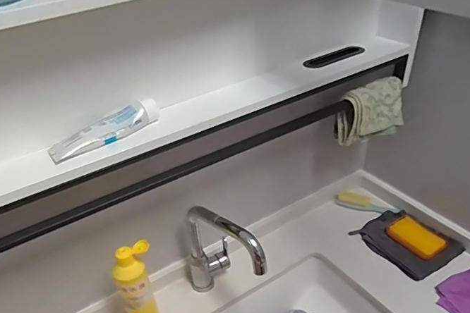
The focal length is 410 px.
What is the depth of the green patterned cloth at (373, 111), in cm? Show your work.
Edges: (400, 79), (340, 145)
True span ≈ 17.7 cm
Span in pixels = sqrt((400 - 340)^2 + (145 - 79)^2) = 89 px
Depth = focal length * true span / span in pixels = 410 * 17.7 / 89 = 81.5 cm
